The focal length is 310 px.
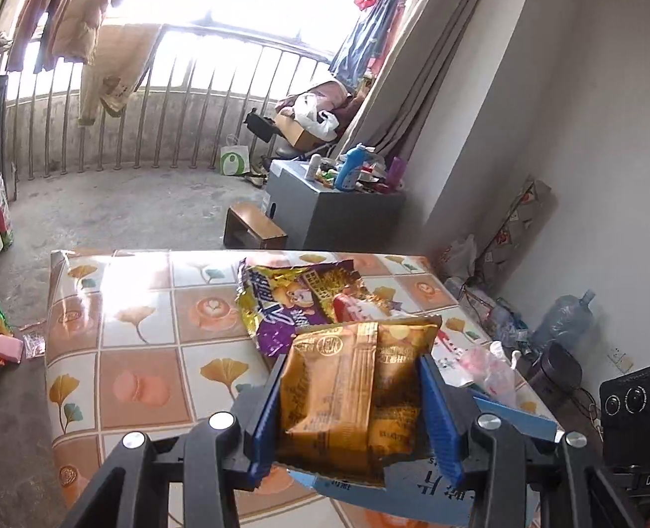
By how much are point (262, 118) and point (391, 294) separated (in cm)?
151.3

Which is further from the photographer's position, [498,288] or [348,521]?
[498,288]

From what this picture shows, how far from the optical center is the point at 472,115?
3.847ft

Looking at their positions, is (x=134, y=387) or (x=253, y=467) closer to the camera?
(x=253, y=467)

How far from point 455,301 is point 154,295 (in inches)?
20.76

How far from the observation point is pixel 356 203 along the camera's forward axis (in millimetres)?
1221

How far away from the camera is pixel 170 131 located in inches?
72.00

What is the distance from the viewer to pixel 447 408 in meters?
0.075

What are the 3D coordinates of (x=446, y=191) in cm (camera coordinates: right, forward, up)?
(58.1, 137.5, 36.3)

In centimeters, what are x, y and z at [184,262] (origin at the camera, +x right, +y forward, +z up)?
(-21.5, 43.4, 0.6)

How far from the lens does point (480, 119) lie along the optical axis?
117.6 centimetres

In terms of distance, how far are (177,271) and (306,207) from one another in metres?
0.776

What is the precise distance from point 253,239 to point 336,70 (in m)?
1.226

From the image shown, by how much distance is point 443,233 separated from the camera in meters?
1.562

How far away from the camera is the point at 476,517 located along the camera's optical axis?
0.134 ft

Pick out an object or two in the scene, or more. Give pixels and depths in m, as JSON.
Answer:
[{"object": "counter", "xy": [127, 353], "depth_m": 0.272}, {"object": "gold snack wrapper", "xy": [351, 393], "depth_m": 0.088}]

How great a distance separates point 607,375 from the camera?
1.058m

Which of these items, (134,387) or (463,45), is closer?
(134,387)
